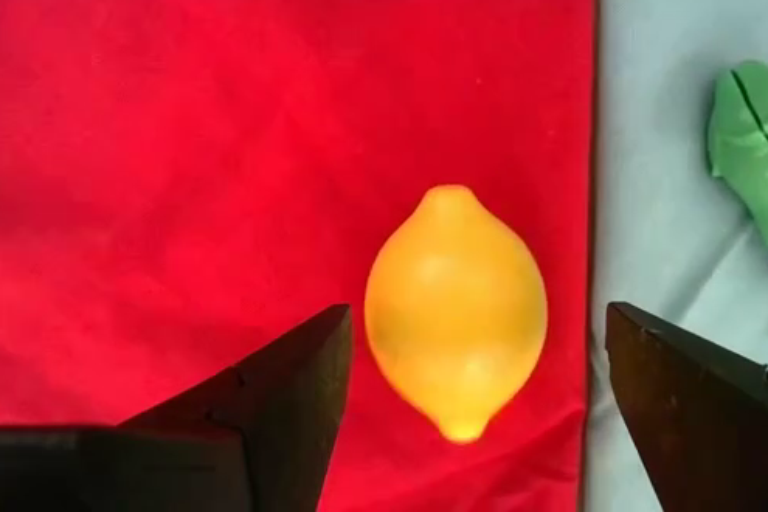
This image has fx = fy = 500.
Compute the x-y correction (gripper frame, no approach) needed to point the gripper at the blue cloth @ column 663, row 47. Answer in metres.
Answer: 0.060 meters right, then 0.058 meters up
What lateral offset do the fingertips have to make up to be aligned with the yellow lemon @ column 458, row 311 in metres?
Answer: 0.002 meters left
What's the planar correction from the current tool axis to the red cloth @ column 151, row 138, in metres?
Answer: 0.077 meters left, then 0.036 meters up
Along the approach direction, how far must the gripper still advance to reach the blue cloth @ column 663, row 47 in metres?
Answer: about 0.058 meters
